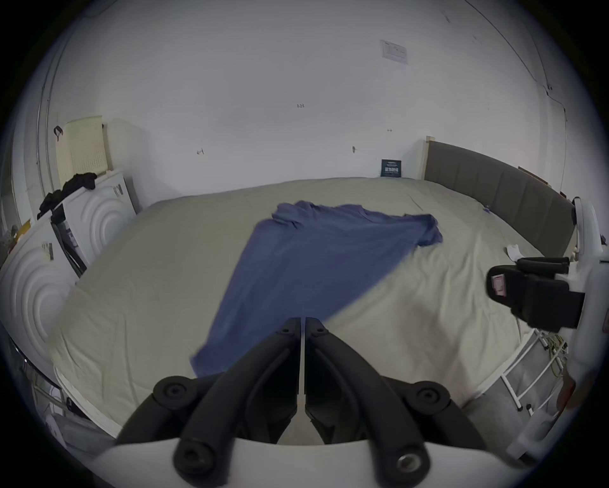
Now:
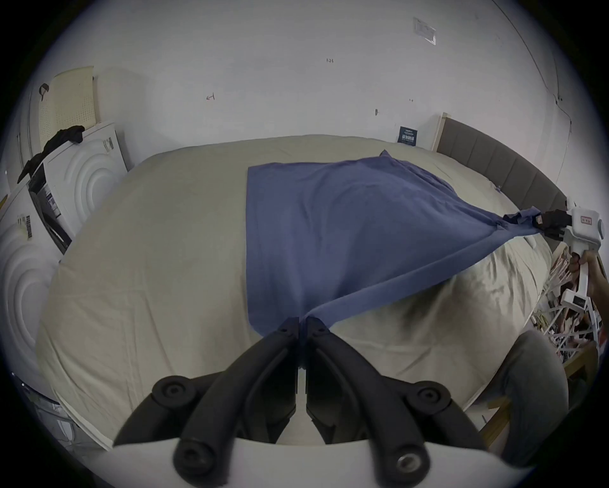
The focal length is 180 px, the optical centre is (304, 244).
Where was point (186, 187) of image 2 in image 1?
[168, 240]
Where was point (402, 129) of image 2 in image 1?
[383, 162]
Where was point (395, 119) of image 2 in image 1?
[375, 152]
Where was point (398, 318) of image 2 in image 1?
hidden
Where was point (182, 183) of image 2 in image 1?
[167, 235]
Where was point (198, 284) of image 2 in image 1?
[153, 312]
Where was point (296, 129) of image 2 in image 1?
[277, 176]
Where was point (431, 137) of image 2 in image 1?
[417, 165]
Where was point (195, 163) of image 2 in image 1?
[182, 215]
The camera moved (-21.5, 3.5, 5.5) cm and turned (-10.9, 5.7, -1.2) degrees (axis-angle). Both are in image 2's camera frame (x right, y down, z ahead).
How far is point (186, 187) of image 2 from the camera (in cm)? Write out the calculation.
In image 1: (168, 240)
Lens distortion: too large to triangulate
Depth ≈ 40.4 cm
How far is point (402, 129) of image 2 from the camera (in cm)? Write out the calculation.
In image 1: (383, 162)
Lens distortion: too large to triangulate
Depth ≈ 97.2 cm
